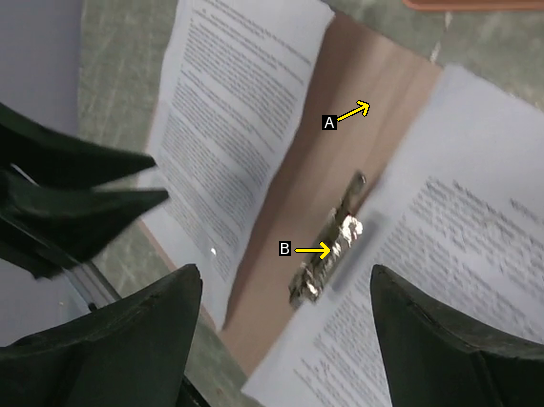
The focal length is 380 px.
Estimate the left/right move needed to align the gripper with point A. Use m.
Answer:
0.048 meters to the right.
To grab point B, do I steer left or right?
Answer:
Right.
